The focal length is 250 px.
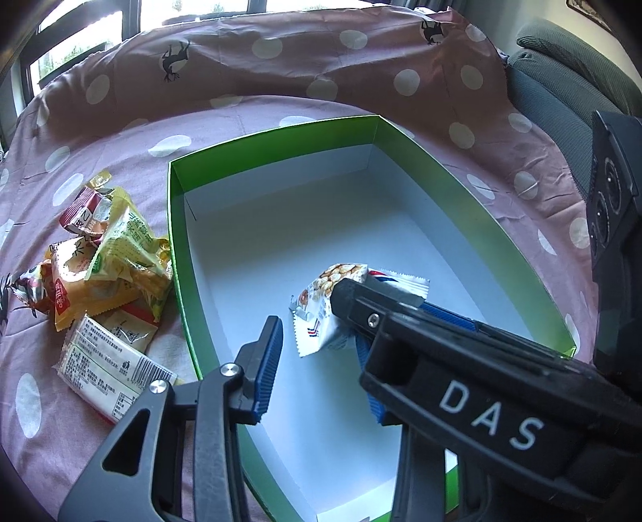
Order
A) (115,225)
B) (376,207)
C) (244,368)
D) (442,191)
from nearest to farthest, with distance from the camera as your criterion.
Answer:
1. (244,368)
2. (115,225)
3. (442,191)
4. (376,207)

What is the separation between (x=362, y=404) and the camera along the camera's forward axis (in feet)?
0.452

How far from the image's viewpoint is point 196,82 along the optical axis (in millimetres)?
343

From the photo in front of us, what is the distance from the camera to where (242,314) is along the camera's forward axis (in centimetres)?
16.3

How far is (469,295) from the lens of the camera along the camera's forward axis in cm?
18.8

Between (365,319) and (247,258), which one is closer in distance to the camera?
(365,319)

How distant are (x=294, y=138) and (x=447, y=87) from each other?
49.9 cm

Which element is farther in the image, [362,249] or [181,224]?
[362,249]

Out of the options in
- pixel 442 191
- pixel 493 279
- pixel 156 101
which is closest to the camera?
pixel 493 279

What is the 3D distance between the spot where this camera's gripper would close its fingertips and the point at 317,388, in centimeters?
4.7

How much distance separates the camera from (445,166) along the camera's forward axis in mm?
370

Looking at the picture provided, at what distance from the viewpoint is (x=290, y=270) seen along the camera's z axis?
7.41 inches

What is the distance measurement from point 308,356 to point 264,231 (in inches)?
4.34

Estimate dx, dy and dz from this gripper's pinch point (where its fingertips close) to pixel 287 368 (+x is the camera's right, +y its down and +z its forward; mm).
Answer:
(-22, 33, 17)

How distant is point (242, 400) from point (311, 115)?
1.360 ft

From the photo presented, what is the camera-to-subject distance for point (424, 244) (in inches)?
8.43

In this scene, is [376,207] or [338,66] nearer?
[376,207]

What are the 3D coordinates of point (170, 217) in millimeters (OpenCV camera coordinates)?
(-92, -28, 127)

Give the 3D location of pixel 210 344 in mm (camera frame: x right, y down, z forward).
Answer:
(-67, 49, 131)

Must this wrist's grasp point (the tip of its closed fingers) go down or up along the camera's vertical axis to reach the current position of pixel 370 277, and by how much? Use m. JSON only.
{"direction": "up", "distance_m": 0.027}

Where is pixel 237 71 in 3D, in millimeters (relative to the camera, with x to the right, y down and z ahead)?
(-167, -375, 355)

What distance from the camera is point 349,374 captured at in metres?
0.149

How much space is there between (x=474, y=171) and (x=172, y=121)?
585mm

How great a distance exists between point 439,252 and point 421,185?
0.208 ft

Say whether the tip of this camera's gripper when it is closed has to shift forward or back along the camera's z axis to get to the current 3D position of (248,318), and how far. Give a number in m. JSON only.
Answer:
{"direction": "forward", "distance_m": 0.032}

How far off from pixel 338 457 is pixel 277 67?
583mm

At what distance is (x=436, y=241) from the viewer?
0.208 meters
